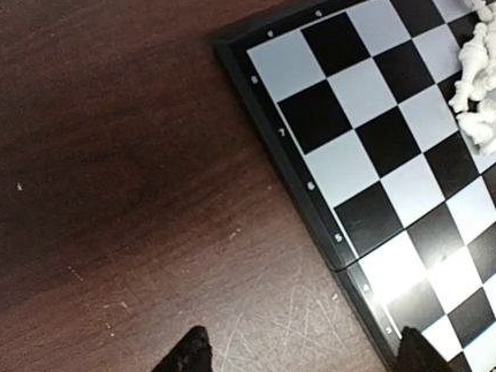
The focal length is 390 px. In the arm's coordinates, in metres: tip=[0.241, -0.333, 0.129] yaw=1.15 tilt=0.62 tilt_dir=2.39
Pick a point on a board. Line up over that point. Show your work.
Board: pixel (445, 240)
Spot straight below the gripper: (257, 275)
Gap right in the image ≈ 0.109 m
Gap up in the image ≈ 0.018 m
Image right, in the arm's axes = (cos(yaw), sin(yaw)) = (cos(1.15), sin(1.15)) = (0.408, 0.913)
Image up, in the arm's axes = (-sin(yaw), cos(yaw)) = (-0.913, 0.408)
Move = gap right × image right + gap up × image up = 0.109 × (0.408, 0.913) + 0.018 × (-0.913, 0.408) = (0.028, 0.107) m
Goal = tip + move = (0.241, -0.333) + (0.028, 0.107) = (0.269, -0.226) m
Distance to move = √(0.028² + 0.107²) = 0.111 m
Lined up before moving (within 0.02 m)? 0.111 ≥ 0.02, so no
